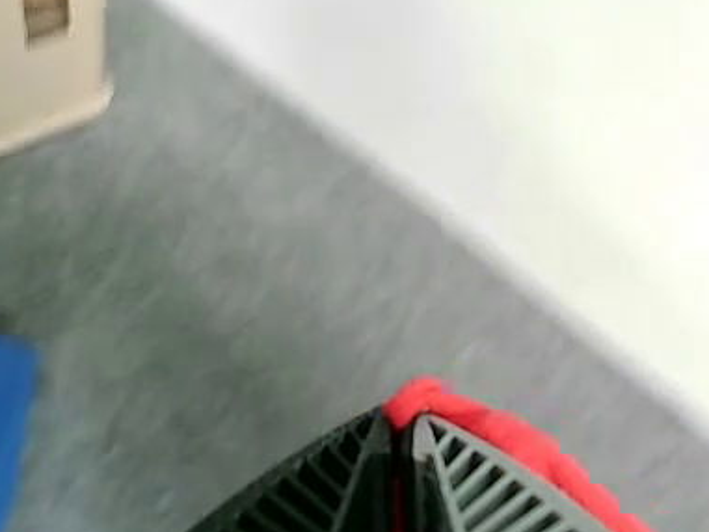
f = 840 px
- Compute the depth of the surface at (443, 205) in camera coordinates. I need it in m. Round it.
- 0.47 meters.
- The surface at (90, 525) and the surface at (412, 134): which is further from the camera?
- The surface at (412, 134).
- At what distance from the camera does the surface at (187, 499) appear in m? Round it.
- 0.36 meters.
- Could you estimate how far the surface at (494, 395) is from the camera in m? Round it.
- 0.41 meters.
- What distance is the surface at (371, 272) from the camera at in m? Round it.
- 0.44 meters.
